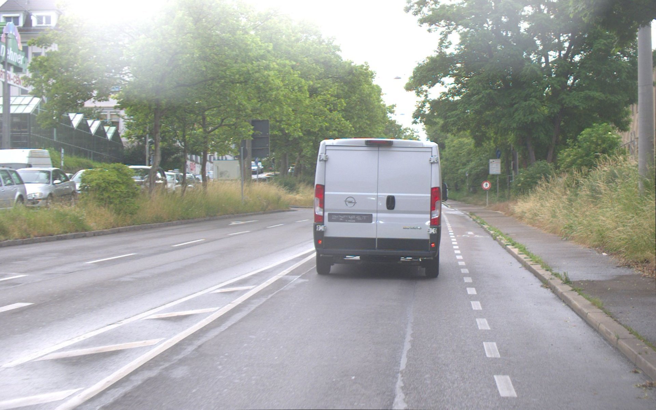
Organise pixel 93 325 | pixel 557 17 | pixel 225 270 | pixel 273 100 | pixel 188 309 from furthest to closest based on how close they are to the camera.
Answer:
pixel 557 17
pixel 273 100
pixel 225 270
pixel 188 309
pixel 93 325

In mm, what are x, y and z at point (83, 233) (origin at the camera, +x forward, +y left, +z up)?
(31089, 6432, -860)

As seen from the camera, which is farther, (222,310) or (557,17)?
(557,17)

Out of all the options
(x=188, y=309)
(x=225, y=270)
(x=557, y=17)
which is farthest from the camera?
(x=557, y=17)

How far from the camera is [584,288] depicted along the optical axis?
15955mm

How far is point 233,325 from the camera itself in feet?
39.6

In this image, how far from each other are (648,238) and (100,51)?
23.9 meters

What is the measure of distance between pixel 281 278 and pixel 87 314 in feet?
17.0

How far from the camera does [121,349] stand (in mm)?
10188

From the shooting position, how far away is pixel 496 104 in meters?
59.7

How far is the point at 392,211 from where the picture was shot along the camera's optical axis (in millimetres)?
17900

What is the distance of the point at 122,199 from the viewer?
36.2 m

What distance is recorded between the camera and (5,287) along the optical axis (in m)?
16.1

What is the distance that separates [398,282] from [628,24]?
5.27 m

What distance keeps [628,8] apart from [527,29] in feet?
121

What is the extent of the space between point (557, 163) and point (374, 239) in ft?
117

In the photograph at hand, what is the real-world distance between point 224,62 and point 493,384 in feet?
110

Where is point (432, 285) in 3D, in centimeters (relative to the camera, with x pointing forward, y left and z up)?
(1705, -155, -123)

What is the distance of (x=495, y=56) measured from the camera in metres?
60.0

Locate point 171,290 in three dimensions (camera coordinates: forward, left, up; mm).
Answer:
(15519, 2052, -1177)

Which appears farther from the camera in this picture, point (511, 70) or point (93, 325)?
point (511, 70)

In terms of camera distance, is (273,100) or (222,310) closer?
(222,310)

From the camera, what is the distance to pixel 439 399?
26.8 ft
